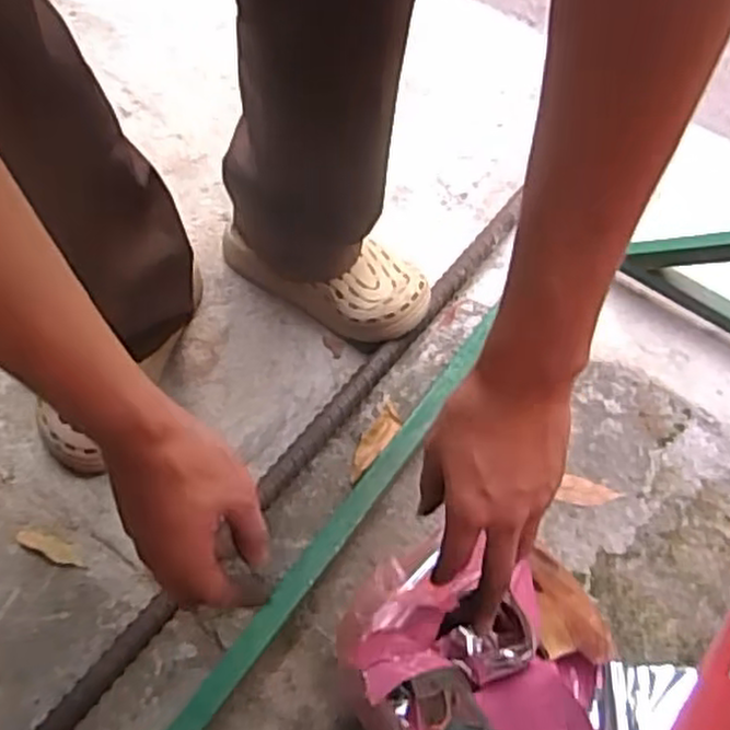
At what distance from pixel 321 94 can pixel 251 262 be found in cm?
34.2

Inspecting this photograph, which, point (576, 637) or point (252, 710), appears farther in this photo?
point (252, 710)

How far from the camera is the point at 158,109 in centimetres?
102.3

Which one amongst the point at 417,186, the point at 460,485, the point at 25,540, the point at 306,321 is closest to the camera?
the point at 460,485

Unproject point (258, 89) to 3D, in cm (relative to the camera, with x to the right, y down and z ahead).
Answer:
(-8.7, -22.3, 66.3)

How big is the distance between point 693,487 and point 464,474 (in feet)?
1.506

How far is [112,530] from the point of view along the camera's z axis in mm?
766

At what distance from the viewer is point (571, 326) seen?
40.0 cm

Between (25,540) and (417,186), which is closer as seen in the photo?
(25,540)

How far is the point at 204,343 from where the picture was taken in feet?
2.848

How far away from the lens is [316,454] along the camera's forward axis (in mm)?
780

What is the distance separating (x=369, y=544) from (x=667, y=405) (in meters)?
0.351

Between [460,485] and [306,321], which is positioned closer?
[460,485]

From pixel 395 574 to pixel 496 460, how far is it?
0.212m

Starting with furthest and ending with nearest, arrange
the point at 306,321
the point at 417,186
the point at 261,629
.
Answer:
the point at 417,186 → the point at 306,321 → the point at 261,629

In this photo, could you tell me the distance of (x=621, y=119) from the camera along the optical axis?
34.8 centimetres

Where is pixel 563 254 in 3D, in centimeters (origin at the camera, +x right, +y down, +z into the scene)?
(9.5, -5.2, 38.4)

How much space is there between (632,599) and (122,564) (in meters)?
0.489

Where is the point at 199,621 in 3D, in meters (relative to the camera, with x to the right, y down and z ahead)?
(-0.157, 0.244, 0.737)

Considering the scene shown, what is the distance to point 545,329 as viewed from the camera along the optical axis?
401 millimetres

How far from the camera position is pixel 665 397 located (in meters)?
0.846

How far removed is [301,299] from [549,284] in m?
0.530

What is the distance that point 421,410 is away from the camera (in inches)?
31.25
